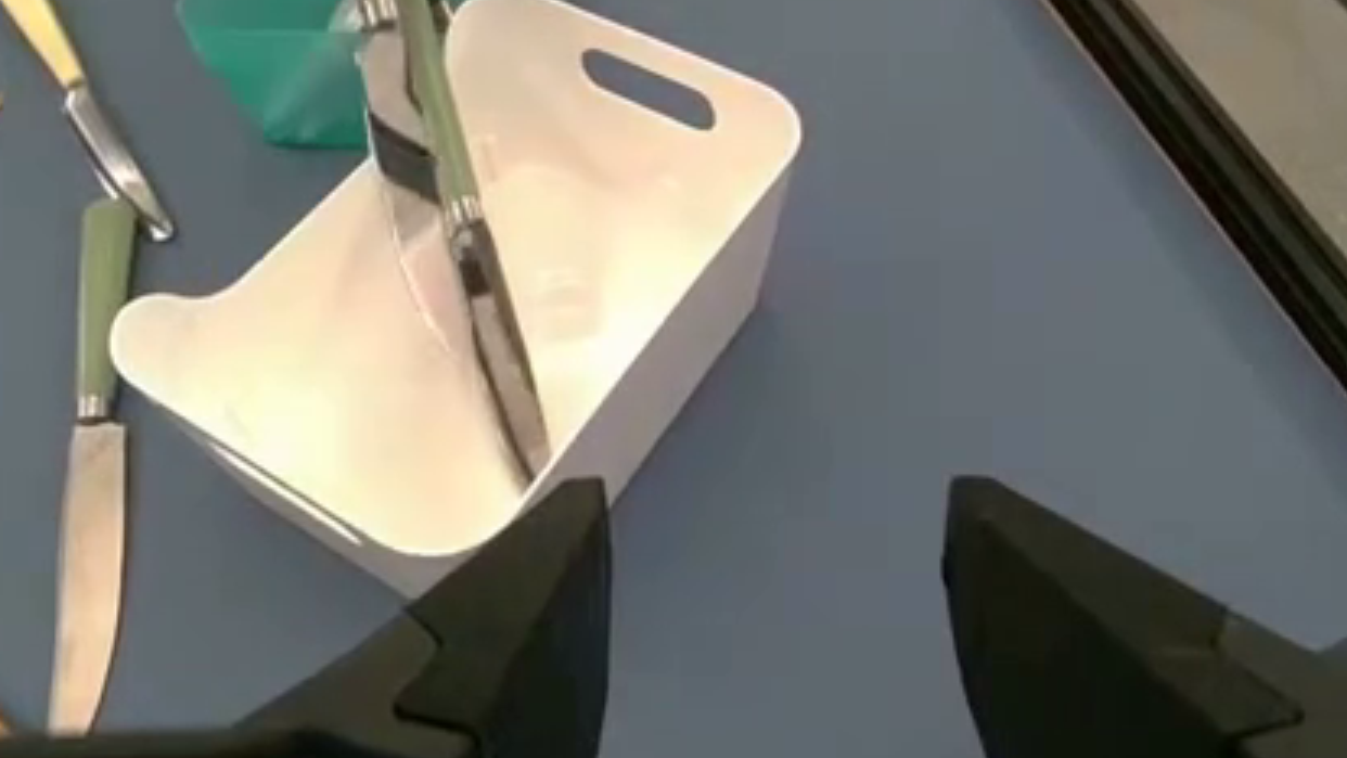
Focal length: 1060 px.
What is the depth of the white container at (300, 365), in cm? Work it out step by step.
Real size ~ 20.0 cm
Edges: (265, 496), (736, 76)
Size in pixels = sqrt((736 - 265)**2 + (496 - 76)**2) = 631 px
Depth = focal length * real size / size in pixels = 1060 * 20.0 / 631 = 33.6 cm
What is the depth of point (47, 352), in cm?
40.0
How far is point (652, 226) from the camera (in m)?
0.421
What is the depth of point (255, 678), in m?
0.330
